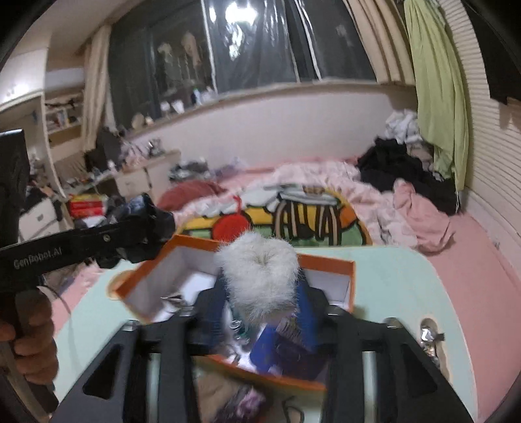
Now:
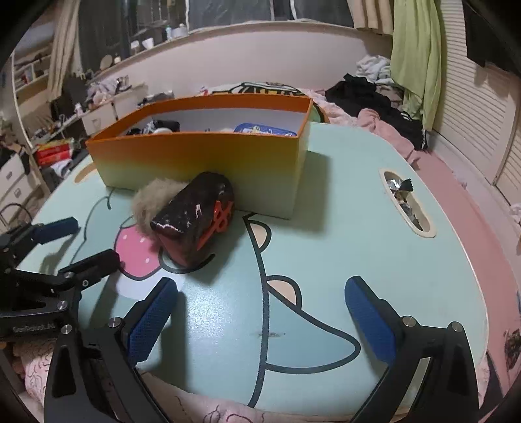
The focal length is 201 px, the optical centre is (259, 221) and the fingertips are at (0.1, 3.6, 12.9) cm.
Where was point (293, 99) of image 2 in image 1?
[340, 260]
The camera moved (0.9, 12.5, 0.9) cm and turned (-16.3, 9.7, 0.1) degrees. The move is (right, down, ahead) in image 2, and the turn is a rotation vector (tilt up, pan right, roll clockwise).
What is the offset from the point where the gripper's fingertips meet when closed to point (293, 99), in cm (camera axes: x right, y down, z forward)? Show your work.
Match in image 1: (340, 260)
Lens distortion: too large to triangulate
Depth ≈ 19.6 cm
Right of the camera ≈ 3.9 cm
Down from the camera ≈ -13.9 cm
From the fingertips = (right, down, depth) − fingertips = (3.9, -13.9, 19.6) − (0.1, 3.6, 12.9) = (3.8, -17.5, 6.7) cm
Would closing now pinch that exact spot? no
